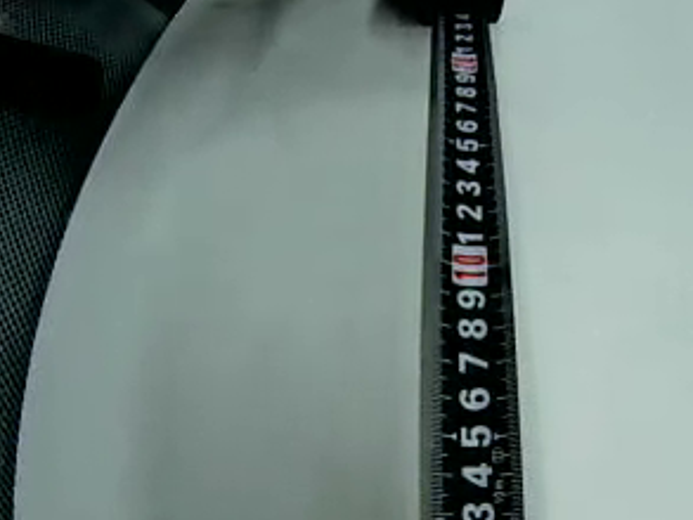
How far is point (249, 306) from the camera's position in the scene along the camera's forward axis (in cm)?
17.0

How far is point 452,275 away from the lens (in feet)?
0.452

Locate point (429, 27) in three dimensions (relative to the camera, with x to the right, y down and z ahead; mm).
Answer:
(33, -114, 224)

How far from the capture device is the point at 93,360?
180 mm

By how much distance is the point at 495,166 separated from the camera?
0.530 feet

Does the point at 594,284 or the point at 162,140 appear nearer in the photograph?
the point at 594,284

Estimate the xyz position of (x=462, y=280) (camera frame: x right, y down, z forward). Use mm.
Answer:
(32, 5, 137)

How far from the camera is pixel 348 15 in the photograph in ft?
0.804

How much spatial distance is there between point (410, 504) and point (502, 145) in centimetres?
12.8

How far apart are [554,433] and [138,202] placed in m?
0.193

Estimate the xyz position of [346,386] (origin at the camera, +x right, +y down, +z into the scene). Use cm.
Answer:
(-0.1, 3.8, 14.7)

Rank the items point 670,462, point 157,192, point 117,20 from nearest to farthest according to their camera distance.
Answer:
point 670,462 < point 157,192 < point 117,20

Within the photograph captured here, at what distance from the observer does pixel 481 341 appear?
4.97 inches

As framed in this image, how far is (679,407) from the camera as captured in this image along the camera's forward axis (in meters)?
0.117

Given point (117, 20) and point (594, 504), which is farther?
point (117, 20)

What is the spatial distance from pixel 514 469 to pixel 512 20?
20.2cm

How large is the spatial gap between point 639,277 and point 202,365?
0.147 meters

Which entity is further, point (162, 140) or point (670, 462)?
point (162, 140)

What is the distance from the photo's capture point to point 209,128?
0.225 metres

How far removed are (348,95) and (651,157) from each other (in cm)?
12.6

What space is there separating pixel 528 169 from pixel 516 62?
62 millimetres

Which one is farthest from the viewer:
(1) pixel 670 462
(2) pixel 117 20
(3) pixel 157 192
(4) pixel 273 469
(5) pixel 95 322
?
(2) pixel 117 20

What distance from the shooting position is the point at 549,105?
18.1 cm
